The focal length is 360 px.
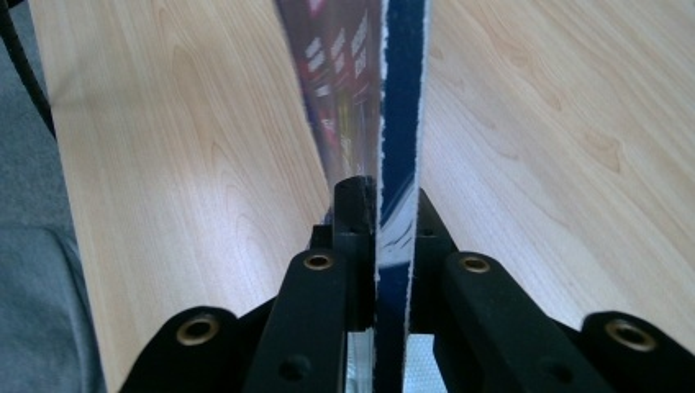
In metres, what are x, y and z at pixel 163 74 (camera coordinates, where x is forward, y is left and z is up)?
(0.357, 0.185, 0.124)

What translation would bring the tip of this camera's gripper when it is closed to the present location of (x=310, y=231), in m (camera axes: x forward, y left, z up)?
(0.175, 0.037, -0.019)

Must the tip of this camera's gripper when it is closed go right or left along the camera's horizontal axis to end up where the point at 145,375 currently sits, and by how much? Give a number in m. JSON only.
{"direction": "left", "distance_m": 0.038}

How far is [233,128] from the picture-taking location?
0.327m

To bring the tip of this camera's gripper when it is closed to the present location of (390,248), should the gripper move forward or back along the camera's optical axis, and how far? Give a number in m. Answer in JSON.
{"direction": "back", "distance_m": 0.046}

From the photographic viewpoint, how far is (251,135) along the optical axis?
1.061 feet

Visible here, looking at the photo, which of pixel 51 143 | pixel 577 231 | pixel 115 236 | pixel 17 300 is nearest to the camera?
pixel 577 231

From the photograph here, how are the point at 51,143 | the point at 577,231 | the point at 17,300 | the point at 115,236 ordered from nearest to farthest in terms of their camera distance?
the point at 577,231 < the point at 115,236 < the point at 17,300 < the point at 51,143

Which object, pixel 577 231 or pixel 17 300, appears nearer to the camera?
pixel 577 231

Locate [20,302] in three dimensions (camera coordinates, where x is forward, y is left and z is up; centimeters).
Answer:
(33.9, 31.2, -10.0)

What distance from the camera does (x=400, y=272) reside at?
0.069 m

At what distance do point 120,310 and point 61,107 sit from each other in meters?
0.224

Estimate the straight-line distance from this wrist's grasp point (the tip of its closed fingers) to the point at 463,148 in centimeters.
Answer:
21.2

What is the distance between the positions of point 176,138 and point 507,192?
0.295 metres

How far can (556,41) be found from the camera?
323mm

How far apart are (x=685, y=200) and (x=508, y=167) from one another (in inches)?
5.05

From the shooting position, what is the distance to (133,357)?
26.7cm

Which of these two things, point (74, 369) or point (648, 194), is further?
point (74, 369)

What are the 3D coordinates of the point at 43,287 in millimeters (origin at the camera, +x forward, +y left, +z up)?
(352, 301, -90)

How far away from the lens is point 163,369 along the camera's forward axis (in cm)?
5.2

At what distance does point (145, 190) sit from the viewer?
31.5 cm

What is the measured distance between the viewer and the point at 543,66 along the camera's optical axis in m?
0.316

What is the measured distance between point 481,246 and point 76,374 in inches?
14.49

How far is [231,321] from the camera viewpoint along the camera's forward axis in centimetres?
6.2

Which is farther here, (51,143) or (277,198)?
(51,143)

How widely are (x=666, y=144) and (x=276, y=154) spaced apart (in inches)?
12.55

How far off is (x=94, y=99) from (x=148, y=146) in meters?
0.090
